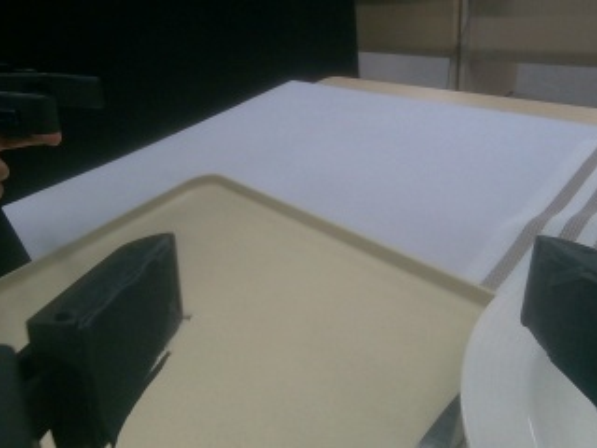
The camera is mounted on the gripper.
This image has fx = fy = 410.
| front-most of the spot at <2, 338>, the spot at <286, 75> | The spot at <2, 338>. |
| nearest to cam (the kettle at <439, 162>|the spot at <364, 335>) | No kettle in view. |
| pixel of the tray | <291, 288> |
